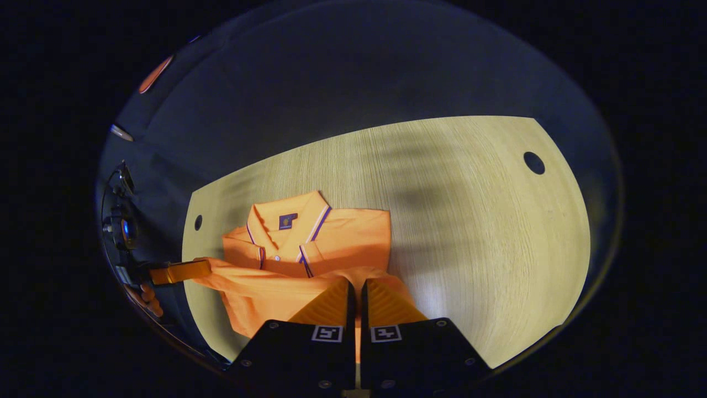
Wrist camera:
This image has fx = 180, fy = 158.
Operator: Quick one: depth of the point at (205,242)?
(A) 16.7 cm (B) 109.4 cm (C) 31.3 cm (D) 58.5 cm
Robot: C
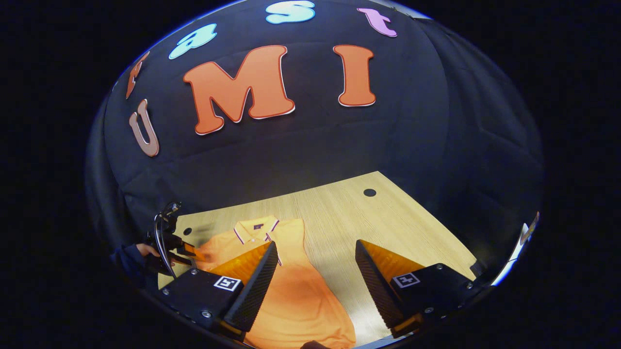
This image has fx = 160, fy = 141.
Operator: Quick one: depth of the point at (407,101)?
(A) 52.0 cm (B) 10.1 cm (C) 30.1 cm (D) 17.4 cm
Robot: A
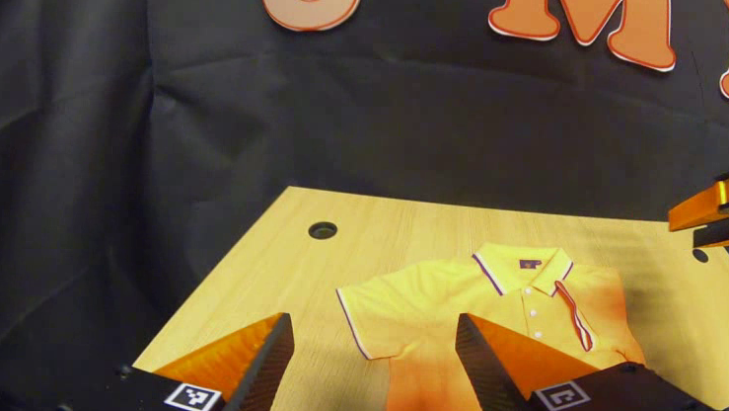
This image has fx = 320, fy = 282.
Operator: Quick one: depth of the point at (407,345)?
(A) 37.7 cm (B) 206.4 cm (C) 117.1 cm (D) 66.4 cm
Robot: A
